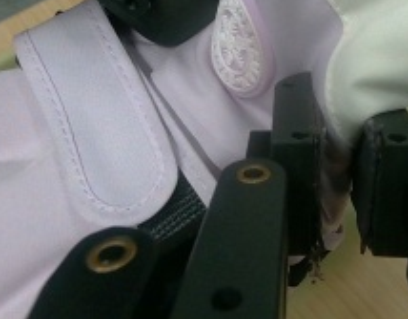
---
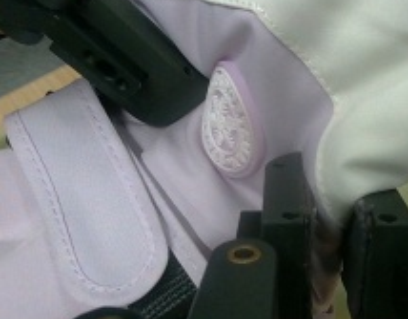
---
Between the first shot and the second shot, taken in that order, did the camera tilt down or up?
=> up
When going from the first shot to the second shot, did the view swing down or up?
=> up
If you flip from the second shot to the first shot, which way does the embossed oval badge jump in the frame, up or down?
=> up
